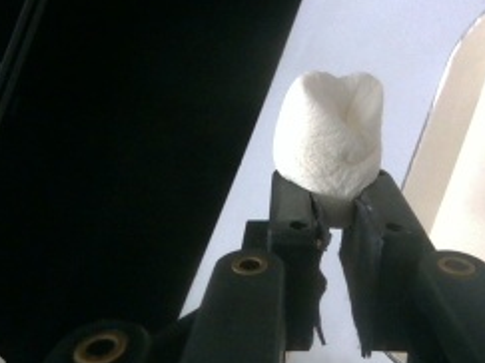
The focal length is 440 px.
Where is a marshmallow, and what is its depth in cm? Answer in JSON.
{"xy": [328, 136], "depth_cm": 9.7}
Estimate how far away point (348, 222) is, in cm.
10.2
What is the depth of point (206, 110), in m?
1.070
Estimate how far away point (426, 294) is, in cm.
6.9
